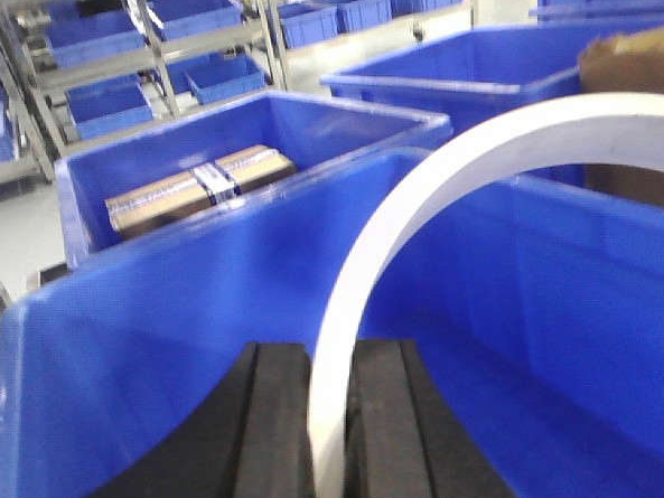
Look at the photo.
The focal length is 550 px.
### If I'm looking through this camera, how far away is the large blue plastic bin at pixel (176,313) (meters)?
Approximately 0.436 meters.

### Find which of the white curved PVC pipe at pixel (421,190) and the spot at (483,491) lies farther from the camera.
The white curved PVC pipe at pixel (421,190).

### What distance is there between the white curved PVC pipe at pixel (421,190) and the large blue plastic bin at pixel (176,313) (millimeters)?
Approximately 343 millimeters.

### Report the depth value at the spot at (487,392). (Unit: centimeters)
Approximately 43.0 centimeters.

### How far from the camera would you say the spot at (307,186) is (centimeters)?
Approximately 47.2 centimeters.

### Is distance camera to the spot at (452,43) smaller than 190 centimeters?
Yes.

